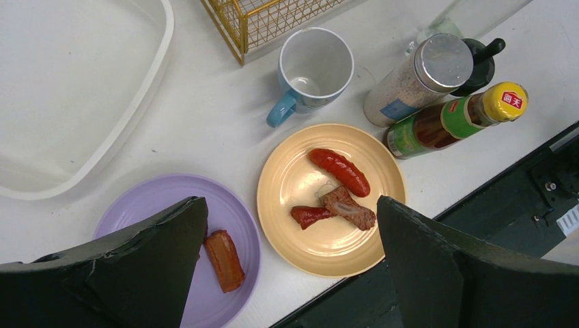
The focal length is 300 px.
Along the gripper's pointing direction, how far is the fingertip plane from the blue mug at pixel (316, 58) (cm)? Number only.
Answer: 25.7
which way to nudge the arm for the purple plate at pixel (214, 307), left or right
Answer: left
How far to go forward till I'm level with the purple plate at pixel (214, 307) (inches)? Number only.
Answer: 0.7
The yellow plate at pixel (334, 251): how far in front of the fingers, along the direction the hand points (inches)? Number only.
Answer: 3.3
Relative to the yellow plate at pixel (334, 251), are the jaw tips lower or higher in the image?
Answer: Higher.
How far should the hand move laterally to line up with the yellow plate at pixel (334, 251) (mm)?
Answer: right: 56
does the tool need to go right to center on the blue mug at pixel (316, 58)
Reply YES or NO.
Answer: YES.
